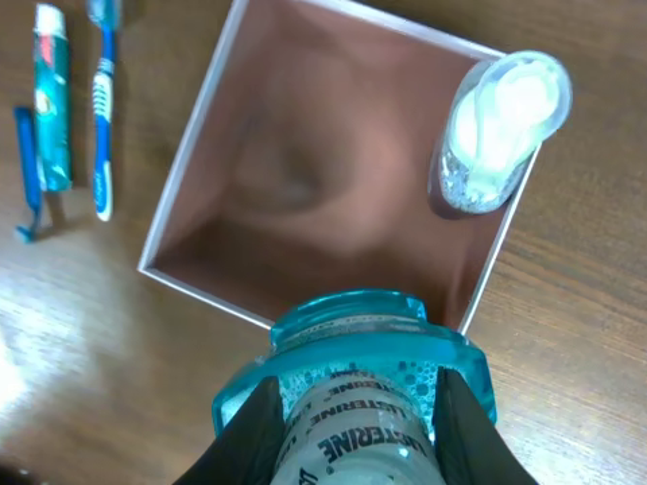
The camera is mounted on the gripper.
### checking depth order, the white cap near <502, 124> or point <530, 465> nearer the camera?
the white cap near <502, 124>

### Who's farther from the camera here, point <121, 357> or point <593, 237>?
point <121, 357>

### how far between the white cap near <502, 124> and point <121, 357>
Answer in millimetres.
343mm

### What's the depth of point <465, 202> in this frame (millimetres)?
234mm

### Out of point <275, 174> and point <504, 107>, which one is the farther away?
point <275, 174>

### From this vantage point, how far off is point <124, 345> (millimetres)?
368mm

